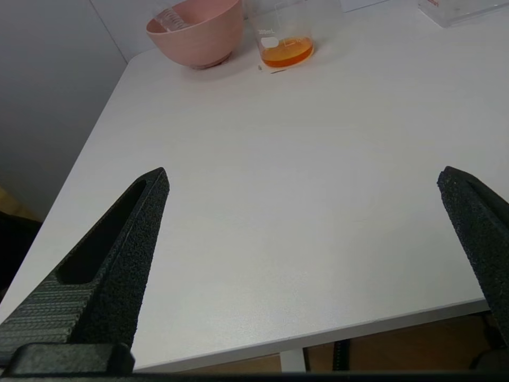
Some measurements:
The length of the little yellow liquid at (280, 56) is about 0.070 meters.
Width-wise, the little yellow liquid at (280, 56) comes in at 0.034 meters.
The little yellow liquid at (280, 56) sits 0.447 meters from the camera.
